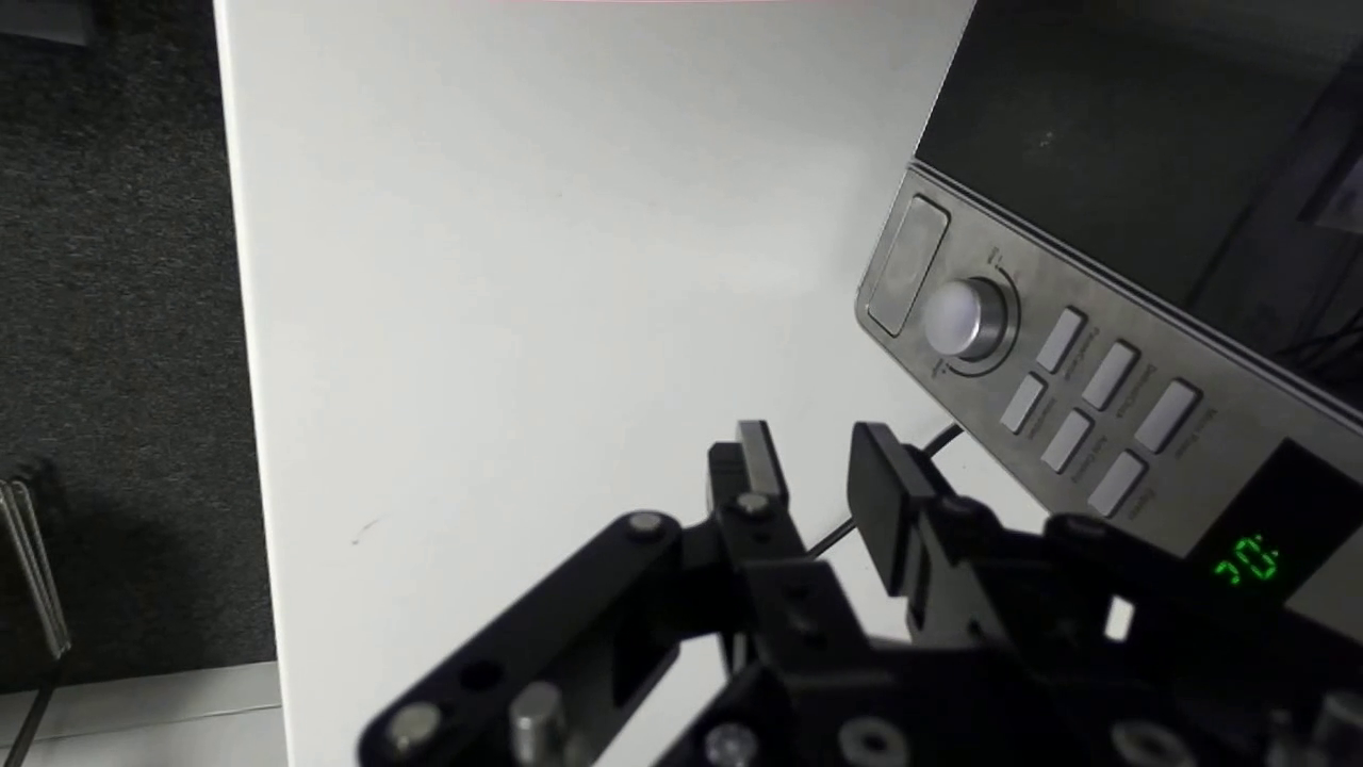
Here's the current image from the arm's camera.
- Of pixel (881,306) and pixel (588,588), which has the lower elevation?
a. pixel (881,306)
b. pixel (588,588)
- a. pixel (881,306)
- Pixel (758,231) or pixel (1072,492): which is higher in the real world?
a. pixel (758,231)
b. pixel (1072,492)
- b. pixel (1072,492)
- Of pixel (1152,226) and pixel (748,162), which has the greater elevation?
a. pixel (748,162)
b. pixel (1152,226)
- b. pixel (1152,226)
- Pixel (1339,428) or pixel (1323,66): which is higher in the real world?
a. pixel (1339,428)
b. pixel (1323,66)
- a. pixel (1339,428)
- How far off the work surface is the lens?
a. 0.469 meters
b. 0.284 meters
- b. 0.284 meters
